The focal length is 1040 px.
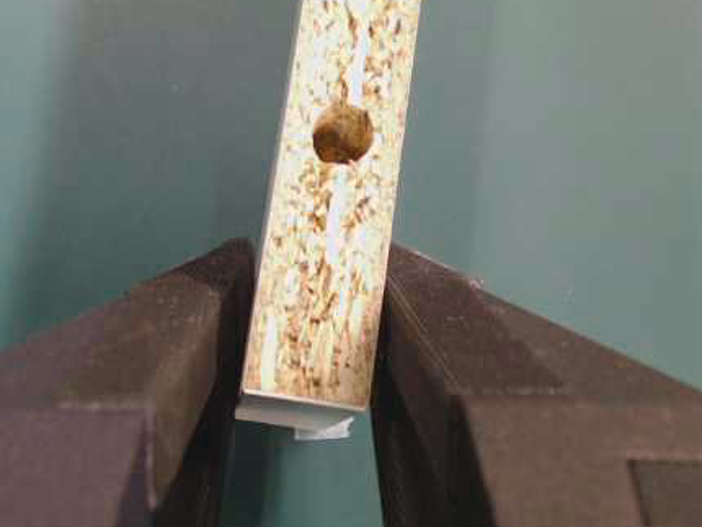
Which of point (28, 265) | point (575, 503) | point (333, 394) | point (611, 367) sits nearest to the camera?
point (575, 503)

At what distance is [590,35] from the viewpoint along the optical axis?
7.56 inches

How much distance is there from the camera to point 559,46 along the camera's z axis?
0.626 ft

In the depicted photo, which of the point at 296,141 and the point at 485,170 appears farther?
the point at 485,170

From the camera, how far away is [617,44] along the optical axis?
19.2 centimetres

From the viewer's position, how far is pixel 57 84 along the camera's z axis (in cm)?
17.6

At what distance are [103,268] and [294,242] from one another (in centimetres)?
6.1

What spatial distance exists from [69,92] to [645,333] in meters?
0.105

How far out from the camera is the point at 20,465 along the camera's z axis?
75 millimetres

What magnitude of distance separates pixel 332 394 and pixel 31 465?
0.156ft

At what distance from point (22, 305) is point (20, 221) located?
0.050 metres

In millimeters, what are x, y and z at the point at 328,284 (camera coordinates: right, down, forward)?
(-3, 2, 121)

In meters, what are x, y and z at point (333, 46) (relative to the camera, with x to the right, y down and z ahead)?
(-0.002, -0.027, 0.127)

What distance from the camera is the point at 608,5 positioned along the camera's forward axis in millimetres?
194

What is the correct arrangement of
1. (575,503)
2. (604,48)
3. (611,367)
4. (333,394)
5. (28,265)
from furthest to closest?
(604,48)
(28,265)
(333,394)
(611,367)
(575,503)

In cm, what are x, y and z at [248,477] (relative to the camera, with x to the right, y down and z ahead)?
(-1.6, 3.5, 16.8)

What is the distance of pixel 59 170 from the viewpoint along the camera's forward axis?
173mm

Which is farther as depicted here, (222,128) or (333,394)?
(222,128)

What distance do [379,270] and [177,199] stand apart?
64 mm

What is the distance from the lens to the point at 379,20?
0.128 m

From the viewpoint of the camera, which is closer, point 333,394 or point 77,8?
point 333,394

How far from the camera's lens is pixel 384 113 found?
0.126 meters
